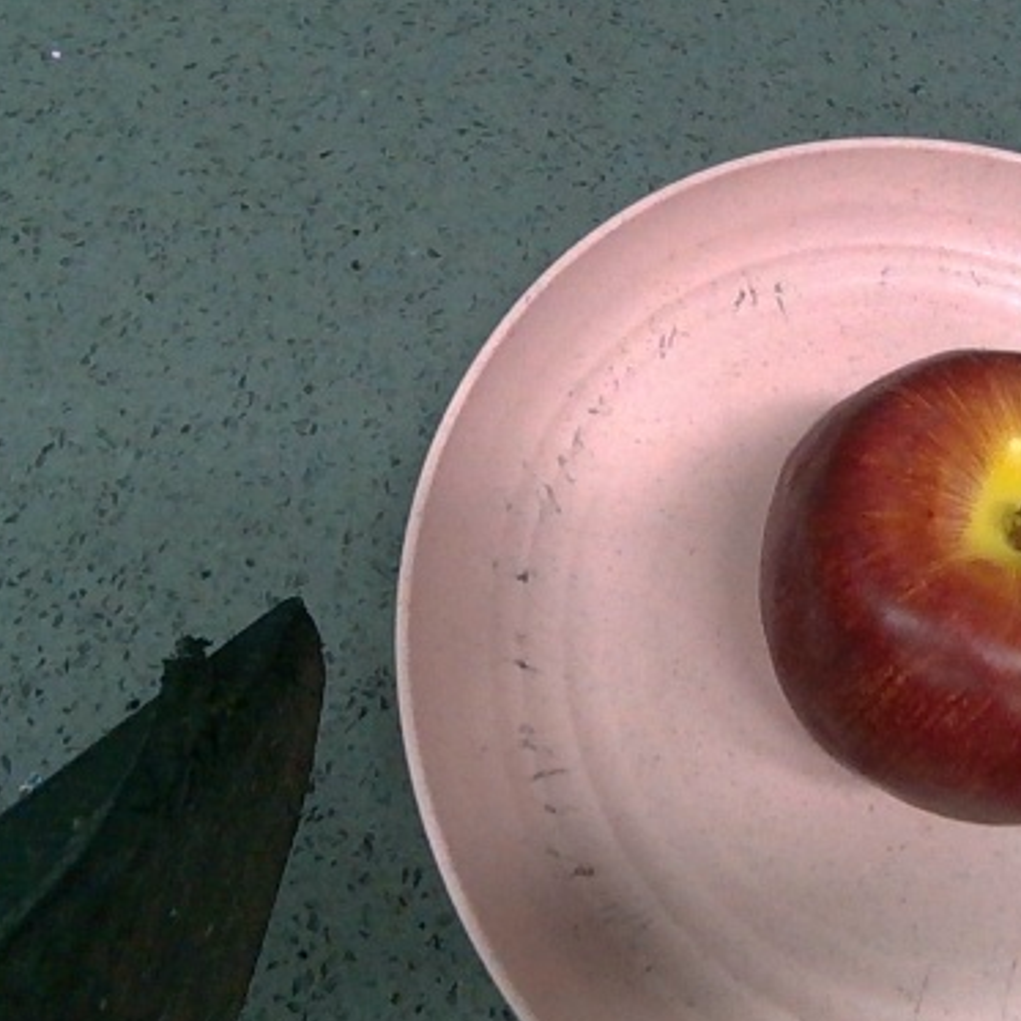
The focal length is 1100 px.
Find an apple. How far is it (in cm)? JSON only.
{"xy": [997, 595], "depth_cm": 16.2}
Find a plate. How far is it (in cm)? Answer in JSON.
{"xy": [685, 896], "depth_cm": 20.4}
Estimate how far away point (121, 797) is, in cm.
7.3
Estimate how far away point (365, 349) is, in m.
0.254
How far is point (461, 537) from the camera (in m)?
0.213
